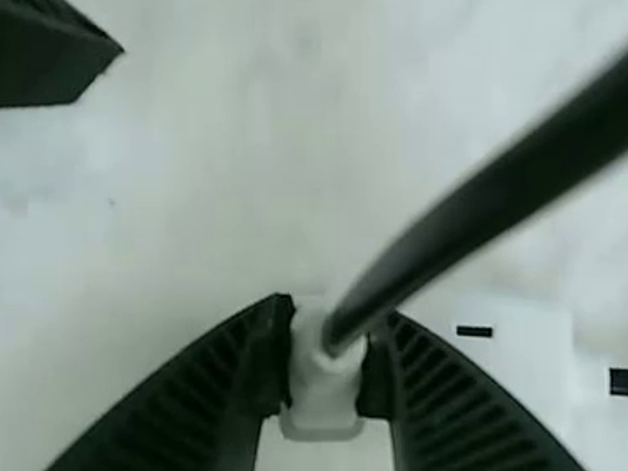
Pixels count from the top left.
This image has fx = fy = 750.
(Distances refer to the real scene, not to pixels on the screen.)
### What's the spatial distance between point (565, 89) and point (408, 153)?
roughly 39 mm

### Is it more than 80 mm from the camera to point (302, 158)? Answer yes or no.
yes

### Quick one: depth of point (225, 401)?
roughly 104 mm

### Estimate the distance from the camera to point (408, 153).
roughly 167 mm

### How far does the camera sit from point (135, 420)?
roughly 99 mm

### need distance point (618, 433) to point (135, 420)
roughly 98 mm

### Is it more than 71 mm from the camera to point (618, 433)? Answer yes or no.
yes

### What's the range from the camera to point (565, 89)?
roughly 167 mm

